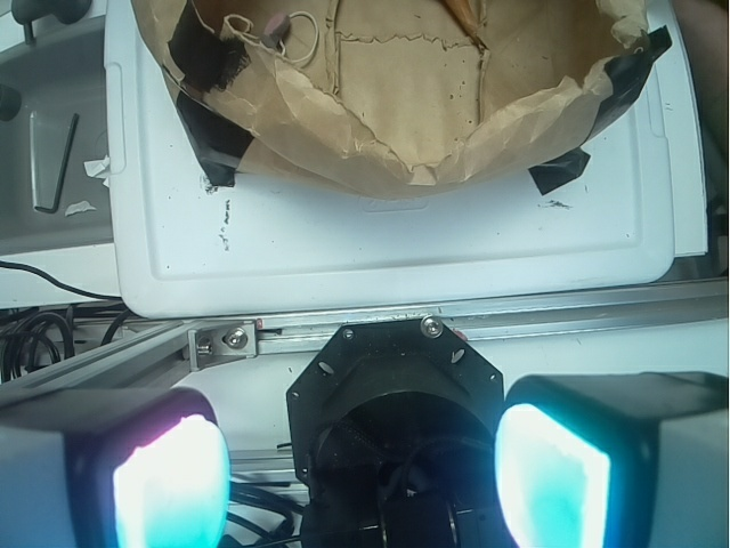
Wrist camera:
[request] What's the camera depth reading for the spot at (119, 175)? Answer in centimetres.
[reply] 29.1 cm
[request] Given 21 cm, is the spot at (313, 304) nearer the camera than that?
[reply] No
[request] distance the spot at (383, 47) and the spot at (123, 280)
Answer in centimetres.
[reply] 27.0 cm
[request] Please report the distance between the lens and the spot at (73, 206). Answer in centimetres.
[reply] 31.3 cm
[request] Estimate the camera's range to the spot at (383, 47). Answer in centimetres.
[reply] 27.3 cm
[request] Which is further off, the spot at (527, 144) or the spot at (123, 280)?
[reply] The spot at (123, 280)
